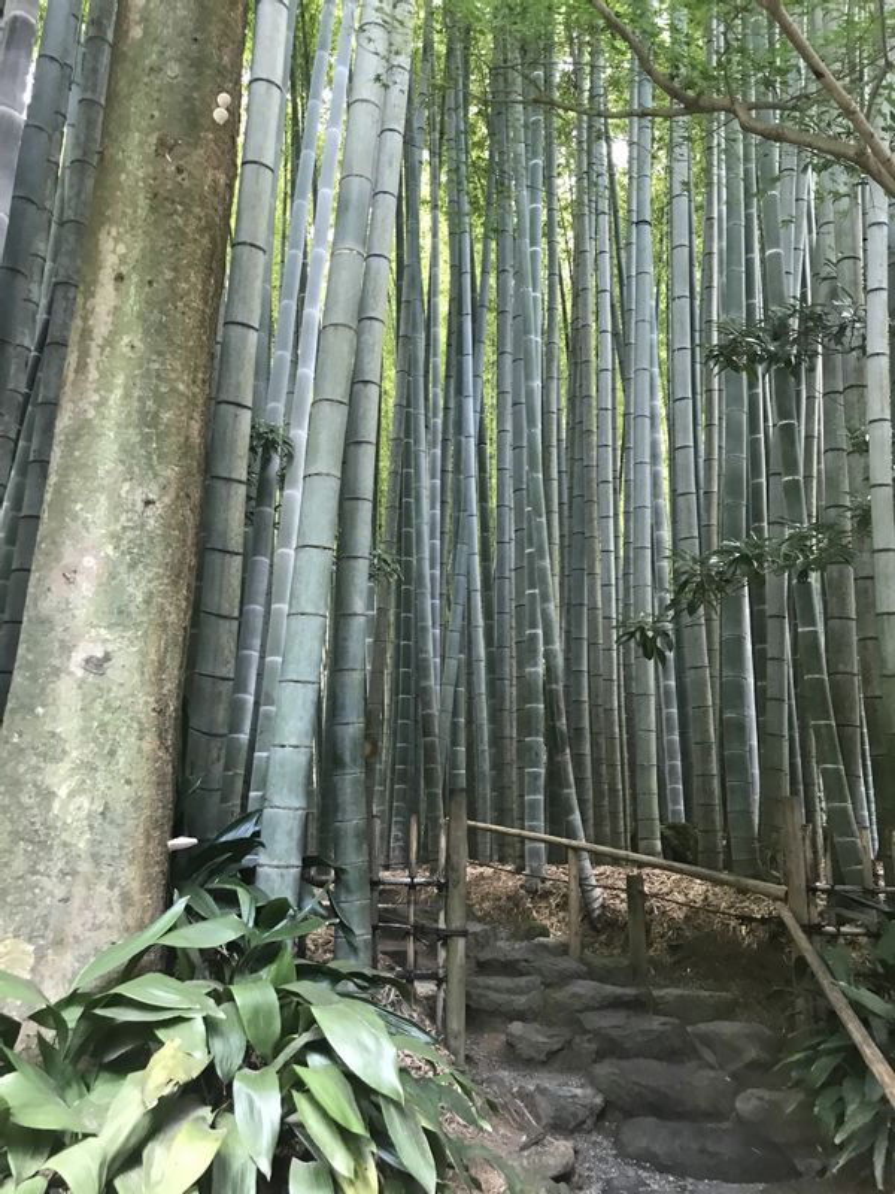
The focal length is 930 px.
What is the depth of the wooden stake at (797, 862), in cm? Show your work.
Edges: (791, 797), (798, 922)
True size ~ 38.2 cm
Size in the image = sqrt((798 - 791)**2 + (922 - 797)**2) = 125 px
Distance = focal length * true size / size in the image = 930 * 38.2 / 125 = 284.2 cm
